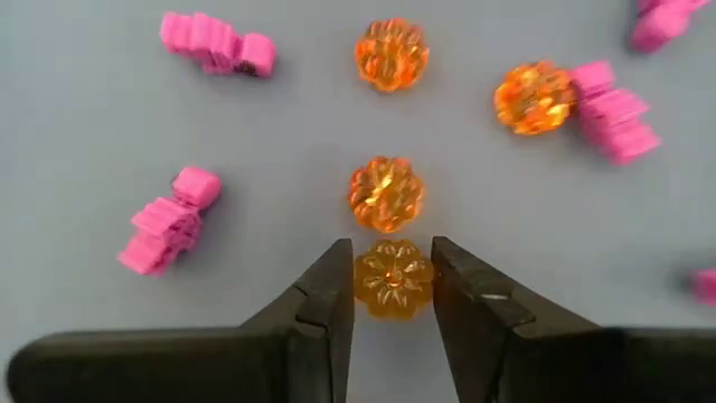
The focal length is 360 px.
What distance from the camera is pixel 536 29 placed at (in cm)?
12.7

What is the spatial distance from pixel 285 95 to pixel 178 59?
0.131 ft

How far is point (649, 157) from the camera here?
0.395ft

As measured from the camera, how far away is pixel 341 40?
4.95 inches

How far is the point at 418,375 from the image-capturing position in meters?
0.111

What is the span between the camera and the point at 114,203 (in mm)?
118

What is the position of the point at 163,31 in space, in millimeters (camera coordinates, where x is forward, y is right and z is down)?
(113, -60, -53)

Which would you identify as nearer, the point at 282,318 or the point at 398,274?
the point at 282,318

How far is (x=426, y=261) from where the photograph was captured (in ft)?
0.324

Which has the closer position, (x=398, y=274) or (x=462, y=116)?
(x=398, y=274)

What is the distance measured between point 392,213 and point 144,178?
3.23 inches

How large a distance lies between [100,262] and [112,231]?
0.41 inches

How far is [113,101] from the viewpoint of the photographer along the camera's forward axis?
123 mm

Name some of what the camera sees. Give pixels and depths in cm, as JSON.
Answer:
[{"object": "orange pumpkin bead", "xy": [393, 278], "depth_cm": 9.7}]

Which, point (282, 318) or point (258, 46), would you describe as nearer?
point (282, 318)

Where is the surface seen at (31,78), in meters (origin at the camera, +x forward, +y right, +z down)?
(0.124, -0.112, -0.042)

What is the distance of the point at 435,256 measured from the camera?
0.099 metres

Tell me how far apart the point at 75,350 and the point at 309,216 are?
84 mm
